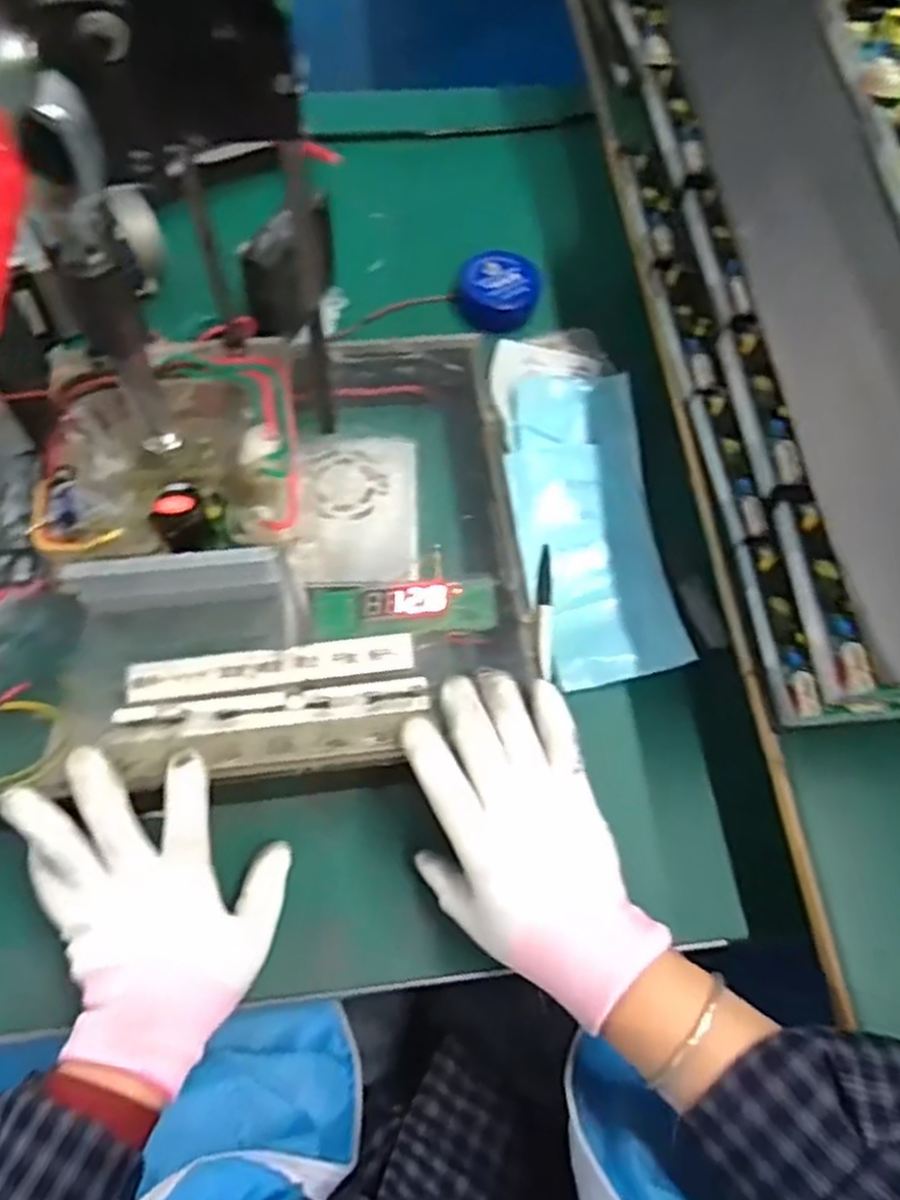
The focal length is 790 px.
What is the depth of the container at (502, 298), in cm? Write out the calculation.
Endpoints: (453, 292), (541, 292)
True span ≈ 7.3 cm
Span in the image = 541 - 453 = 88 px
Depth = focal length × true span / span in the image = 790 × 7.3 / 88 = 65.5 cm
